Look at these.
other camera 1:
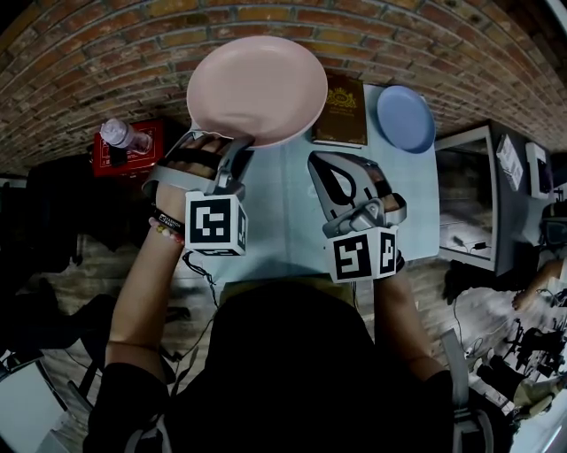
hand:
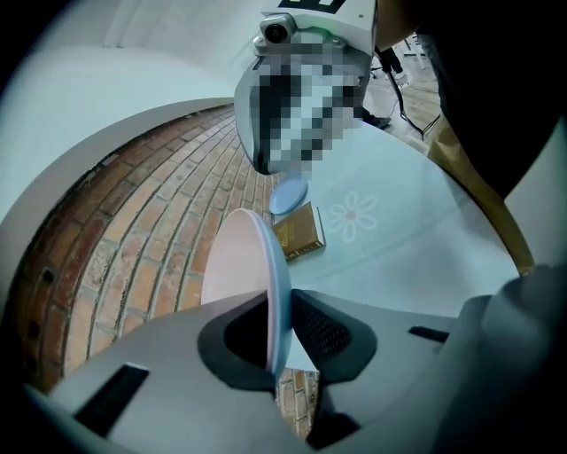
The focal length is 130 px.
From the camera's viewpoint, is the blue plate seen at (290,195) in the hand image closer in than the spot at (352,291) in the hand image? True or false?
false
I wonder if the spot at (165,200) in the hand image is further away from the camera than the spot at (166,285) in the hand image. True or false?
true
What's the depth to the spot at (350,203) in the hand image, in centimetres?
About 40.9 cm from the camera.
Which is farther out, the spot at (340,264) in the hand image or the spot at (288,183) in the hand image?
That's the spot at (288,183) in the hand image.
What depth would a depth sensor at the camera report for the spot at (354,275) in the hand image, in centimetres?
Roughly 31.2 cm.
